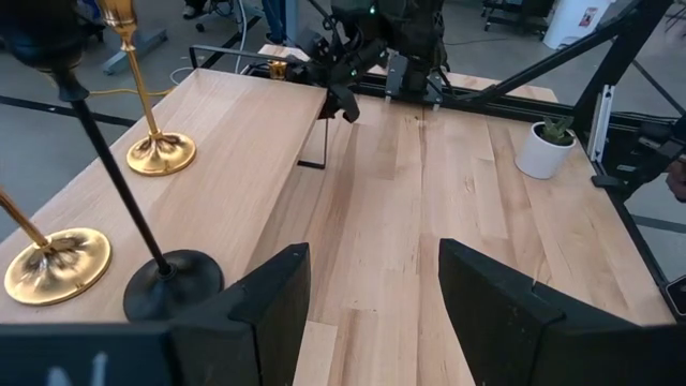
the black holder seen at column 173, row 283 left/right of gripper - Left
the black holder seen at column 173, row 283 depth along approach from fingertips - 125mm
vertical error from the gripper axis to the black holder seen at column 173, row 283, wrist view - 96mm down
